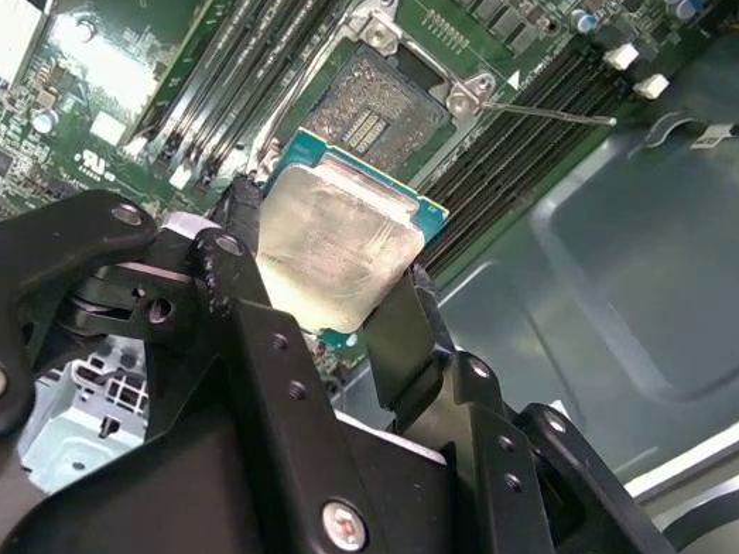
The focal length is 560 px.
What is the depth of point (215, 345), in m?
0.091
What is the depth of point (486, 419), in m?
0.098
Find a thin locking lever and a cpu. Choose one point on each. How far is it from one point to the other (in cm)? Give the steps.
Thin locking lever: pixel (585, 119), depth ≈ 24.3 cm
Cpu: pixel (335, 239), depth ≈ 14.2 cm
Gap in the image plane ≈ 13.3 cm
Depth gap = 24.3 − 14.2 = 10.1 cm
Straight-line distance = √(gap in the image plane² + depth gap²) = √(13.3² + 10.1²) = 16.7 cm
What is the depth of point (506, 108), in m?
0.245
